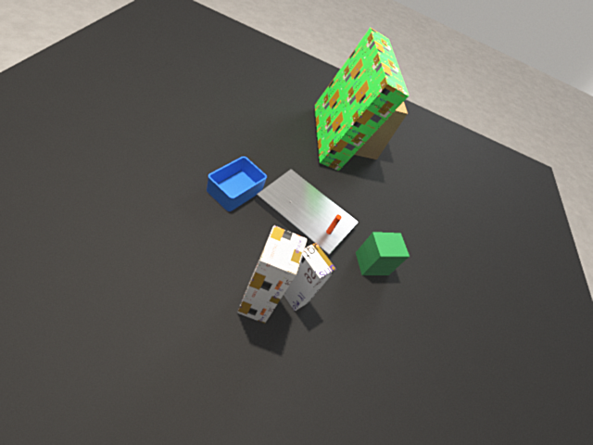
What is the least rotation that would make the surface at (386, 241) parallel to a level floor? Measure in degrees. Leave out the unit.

0

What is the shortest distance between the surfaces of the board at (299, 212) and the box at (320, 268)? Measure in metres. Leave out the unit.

0.064

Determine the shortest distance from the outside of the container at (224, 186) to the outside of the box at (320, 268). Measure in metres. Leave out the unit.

0.141

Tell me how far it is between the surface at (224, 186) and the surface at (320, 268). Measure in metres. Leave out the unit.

0.238

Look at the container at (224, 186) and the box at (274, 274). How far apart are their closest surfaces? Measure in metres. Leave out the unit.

0.121

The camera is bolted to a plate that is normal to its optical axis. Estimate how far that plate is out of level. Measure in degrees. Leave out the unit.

40

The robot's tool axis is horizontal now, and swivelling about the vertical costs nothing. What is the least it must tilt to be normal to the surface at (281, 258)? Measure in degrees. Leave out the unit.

90

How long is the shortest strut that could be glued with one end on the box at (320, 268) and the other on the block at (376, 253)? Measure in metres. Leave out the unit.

0.104

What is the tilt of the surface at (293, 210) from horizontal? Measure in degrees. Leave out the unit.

0

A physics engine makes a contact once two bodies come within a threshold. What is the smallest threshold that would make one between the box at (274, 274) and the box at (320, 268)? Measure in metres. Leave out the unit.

0.008

